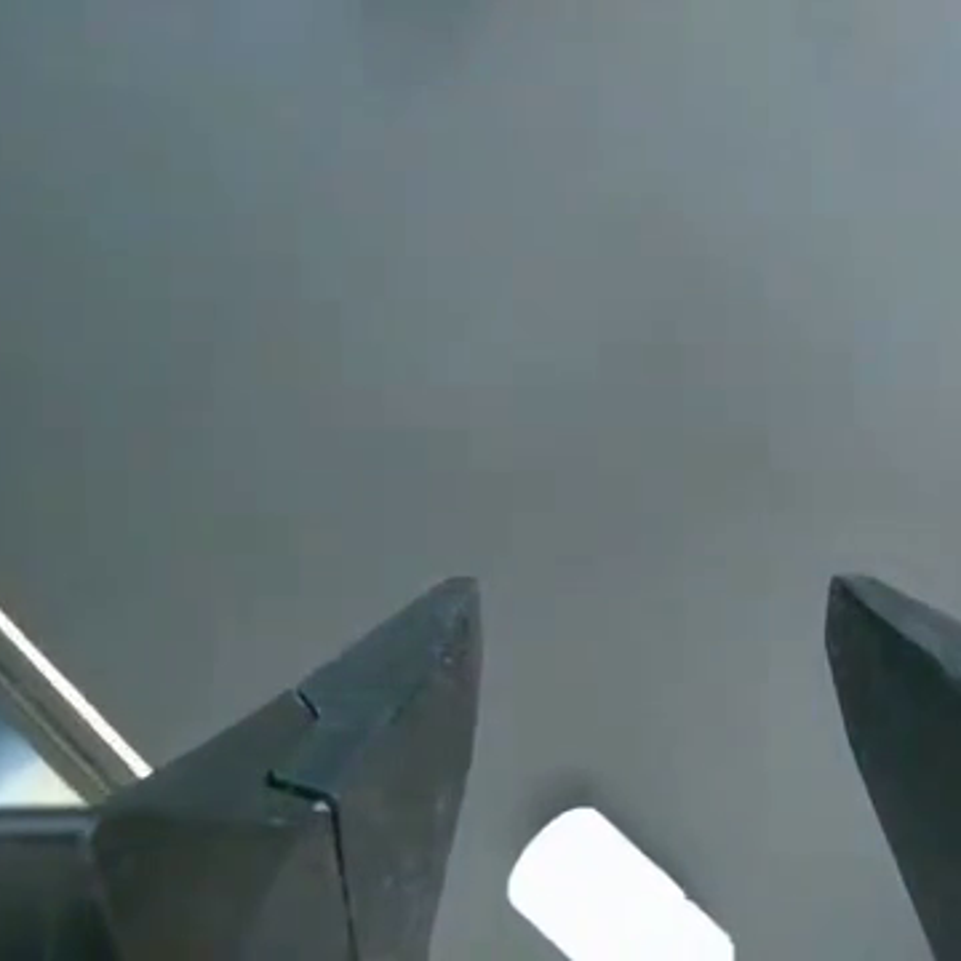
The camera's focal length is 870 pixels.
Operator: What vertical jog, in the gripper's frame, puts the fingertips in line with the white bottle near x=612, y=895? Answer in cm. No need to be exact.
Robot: down 15 centimeters
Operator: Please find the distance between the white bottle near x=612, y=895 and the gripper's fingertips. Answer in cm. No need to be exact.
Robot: 18 centimeters
